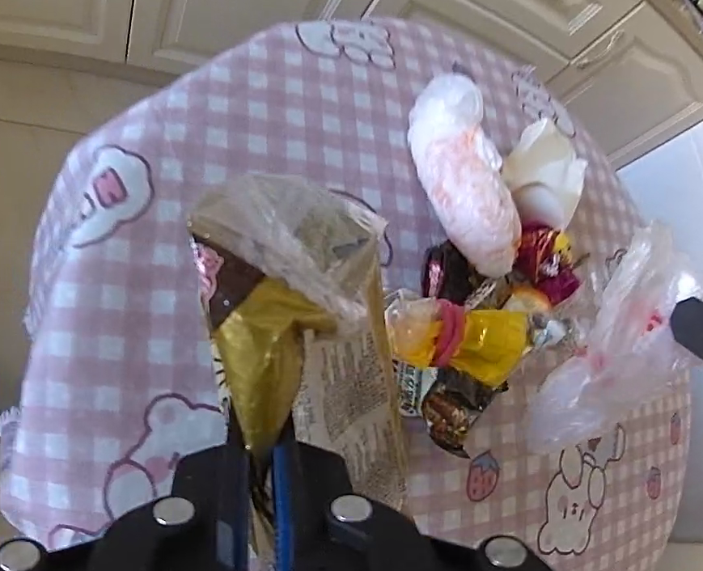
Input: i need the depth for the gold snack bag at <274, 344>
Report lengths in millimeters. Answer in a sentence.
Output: Its depth is about 100 millimetres.
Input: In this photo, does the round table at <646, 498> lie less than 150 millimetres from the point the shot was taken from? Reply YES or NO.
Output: NO
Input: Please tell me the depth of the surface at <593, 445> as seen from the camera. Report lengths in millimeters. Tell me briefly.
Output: Around 346 millimetres.
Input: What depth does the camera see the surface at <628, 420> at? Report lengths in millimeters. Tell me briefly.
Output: Depth: 374 millimetres.
